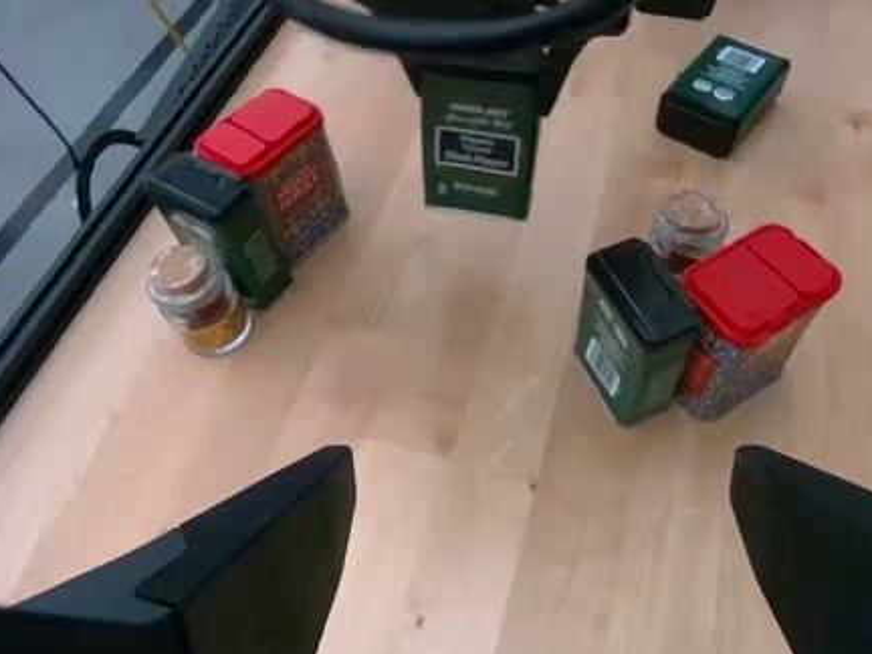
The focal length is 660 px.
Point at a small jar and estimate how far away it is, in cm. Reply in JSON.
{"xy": [188, 285], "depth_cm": 34.0}
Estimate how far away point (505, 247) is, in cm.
41.6
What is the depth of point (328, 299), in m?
0.400
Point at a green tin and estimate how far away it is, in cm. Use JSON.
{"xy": [638, 319], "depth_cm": 28.5}
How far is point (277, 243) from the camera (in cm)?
38.6
